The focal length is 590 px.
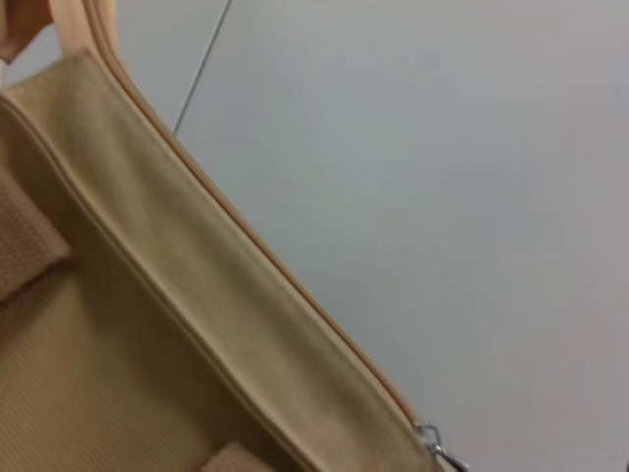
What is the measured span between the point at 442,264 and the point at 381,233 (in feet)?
0.161

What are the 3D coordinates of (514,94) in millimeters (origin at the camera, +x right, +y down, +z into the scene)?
(139, -103, 432)

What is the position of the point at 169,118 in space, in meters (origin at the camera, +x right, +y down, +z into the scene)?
(-0.128, -0.100, 0.503)

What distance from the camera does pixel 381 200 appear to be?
438 mm

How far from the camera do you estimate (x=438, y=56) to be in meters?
0.453

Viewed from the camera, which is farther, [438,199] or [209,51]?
[209,51]

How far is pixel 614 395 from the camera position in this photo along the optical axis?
37.2cm

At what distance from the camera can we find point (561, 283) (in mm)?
394

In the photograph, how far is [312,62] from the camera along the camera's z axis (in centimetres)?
48.0

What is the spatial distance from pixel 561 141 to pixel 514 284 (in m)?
0.106

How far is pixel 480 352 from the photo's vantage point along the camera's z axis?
15.62 inches

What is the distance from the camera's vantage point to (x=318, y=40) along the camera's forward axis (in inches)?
19.00

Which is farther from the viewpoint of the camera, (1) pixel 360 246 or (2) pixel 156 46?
(2) pixel 156 46

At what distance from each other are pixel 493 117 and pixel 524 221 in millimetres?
80

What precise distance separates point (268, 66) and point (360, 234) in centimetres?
16.4

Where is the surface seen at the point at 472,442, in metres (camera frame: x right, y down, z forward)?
(0.097, 0.131, 0.385)

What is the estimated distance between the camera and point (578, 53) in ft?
1.400

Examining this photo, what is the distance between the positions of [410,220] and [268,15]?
216 mm

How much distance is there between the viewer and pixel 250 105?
48.5cm

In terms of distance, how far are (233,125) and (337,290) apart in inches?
6.43
